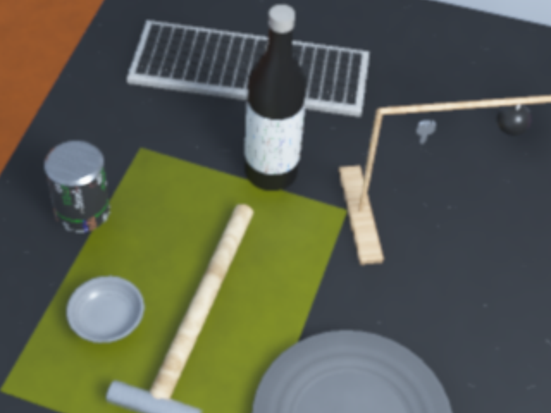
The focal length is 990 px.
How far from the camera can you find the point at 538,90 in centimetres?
153.8

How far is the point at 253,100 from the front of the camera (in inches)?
49.69

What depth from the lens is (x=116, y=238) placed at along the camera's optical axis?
133.3cm

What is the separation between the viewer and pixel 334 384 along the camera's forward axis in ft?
3.985

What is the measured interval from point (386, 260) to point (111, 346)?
380mm

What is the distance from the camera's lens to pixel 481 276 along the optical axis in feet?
4.350

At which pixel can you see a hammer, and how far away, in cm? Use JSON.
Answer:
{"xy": [185, 339], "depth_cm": 121.8}

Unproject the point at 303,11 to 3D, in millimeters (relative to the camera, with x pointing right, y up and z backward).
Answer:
(47, 323, -1622)

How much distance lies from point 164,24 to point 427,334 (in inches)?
25.88

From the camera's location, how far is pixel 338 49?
1.553m

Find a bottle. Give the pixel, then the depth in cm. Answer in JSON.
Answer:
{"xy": [274, 109], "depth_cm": 125.4}

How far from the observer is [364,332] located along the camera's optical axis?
1242 mm

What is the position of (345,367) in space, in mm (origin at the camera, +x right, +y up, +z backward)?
(86, -198, -1227)

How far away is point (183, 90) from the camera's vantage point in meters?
1.498

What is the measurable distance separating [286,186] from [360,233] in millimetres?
129

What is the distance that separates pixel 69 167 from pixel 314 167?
35.7 cm

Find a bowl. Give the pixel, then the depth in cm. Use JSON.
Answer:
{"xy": [105, 308], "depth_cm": 126.3}
